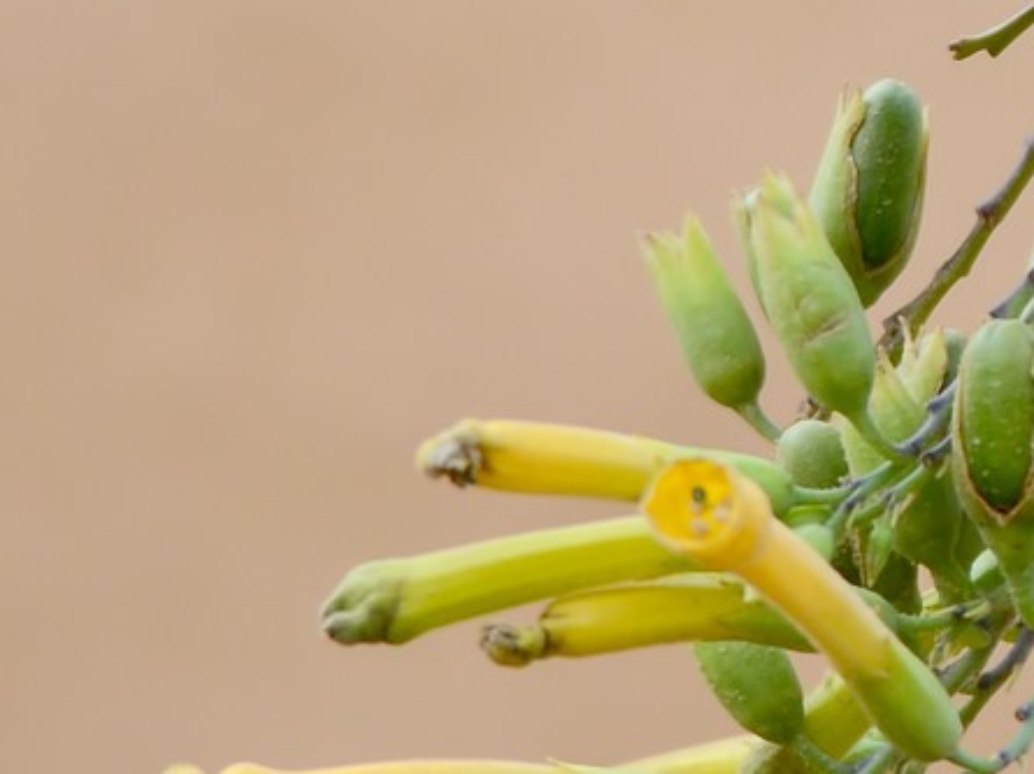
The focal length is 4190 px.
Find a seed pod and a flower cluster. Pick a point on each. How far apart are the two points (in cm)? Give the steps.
Seed pod: at (1016, 454), depth ~ 27.0 cm
Flower cluster: at (754, 559), depth ~ 26.0 cm
Gap across the image ~ 1.8 cm
Depth gap = 27.0 - 26.0 = 1.0 cm
Total distance = sqrt(gap across the image**2 + depth gap**2) = sqrt(1.8**2 + 1.0**2) = 2.1 cm
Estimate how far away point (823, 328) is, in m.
0.29
